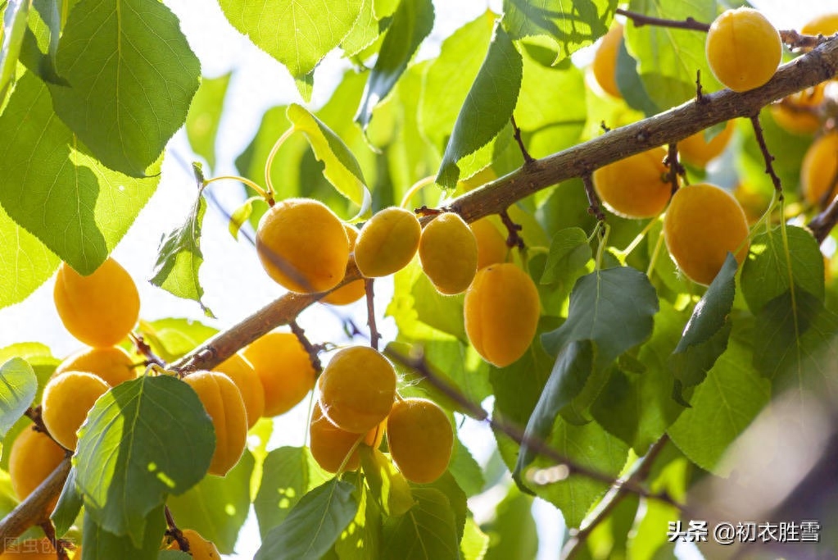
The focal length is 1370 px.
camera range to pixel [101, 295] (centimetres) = 66.4
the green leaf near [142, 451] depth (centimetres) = 56.5
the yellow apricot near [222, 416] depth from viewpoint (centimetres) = 60.7
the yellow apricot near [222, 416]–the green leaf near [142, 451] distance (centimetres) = 5.0
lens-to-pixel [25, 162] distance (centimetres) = 62.7
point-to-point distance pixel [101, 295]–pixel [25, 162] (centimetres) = 7.6
